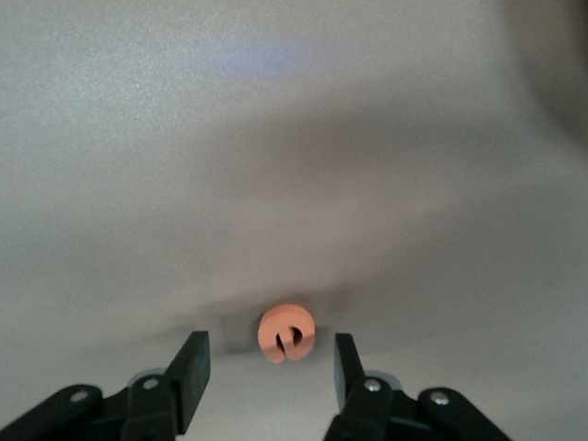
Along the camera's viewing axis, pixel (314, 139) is 142 millimetres out.
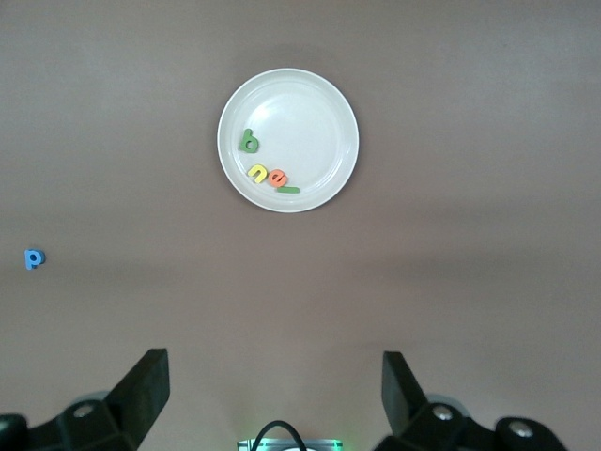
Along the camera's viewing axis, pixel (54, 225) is 569 millimetres out.
